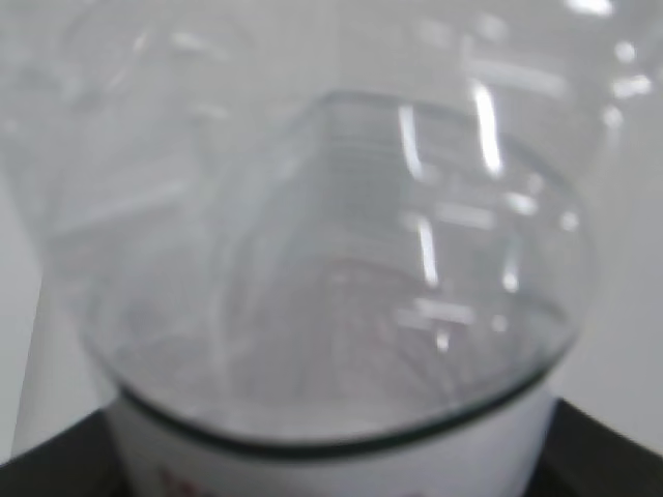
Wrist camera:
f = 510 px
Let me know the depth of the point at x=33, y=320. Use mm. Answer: Roughly 404 millimeters.
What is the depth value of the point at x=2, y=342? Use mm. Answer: That's 372 millimeters.
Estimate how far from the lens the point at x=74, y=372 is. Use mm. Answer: 393 millimeters.
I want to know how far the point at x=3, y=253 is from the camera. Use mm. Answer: It's 370 millimeters away.
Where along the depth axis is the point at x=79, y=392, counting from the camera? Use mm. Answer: About 389 millimeters from the camera.
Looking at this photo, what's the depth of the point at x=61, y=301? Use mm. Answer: 405 millimeters from the camera.
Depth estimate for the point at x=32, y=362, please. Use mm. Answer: Looks like 396 millimeters.
